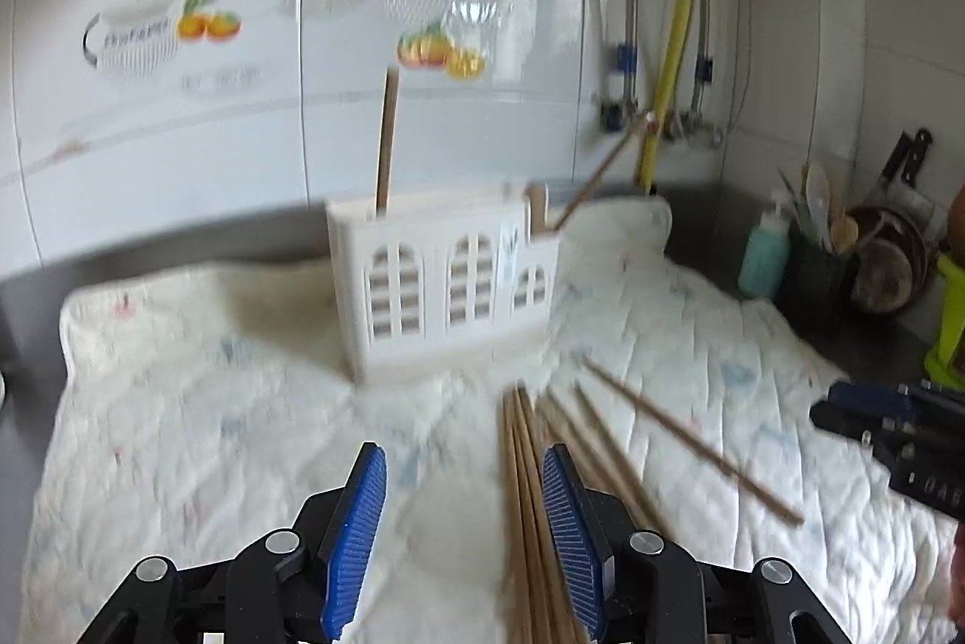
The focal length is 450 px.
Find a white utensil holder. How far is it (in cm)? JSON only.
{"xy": [446, 298], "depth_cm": 34.9}
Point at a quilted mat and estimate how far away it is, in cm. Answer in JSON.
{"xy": [203, 394], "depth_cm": 34.2}
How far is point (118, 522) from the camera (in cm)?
22.1
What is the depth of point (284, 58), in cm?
35.5
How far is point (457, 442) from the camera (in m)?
0.314
